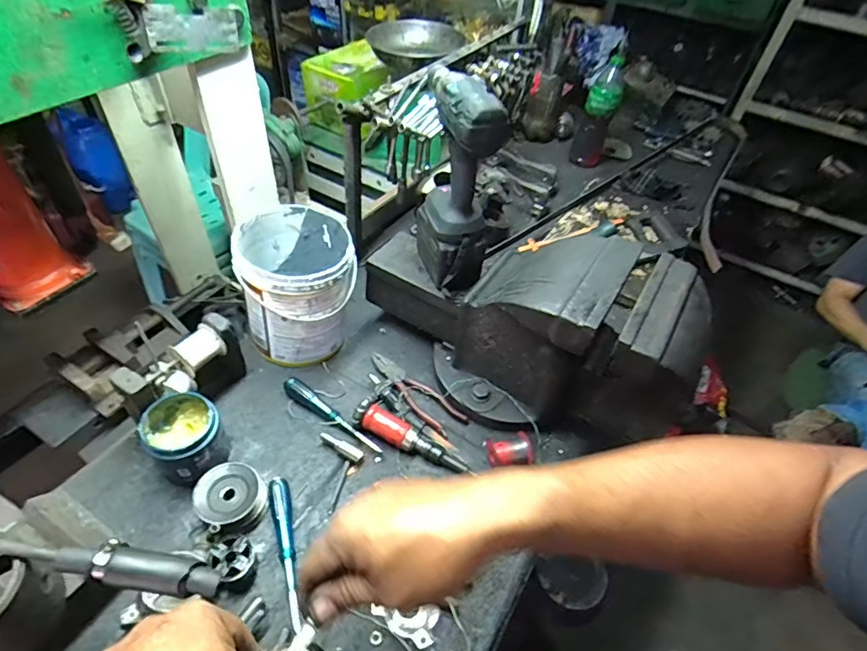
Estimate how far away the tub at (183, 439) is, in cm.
66.5
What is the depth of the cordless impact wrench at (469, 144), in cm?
68.2
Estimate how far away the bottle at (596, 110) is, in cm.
120.7
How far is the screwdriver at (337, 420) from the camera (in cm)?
75.7
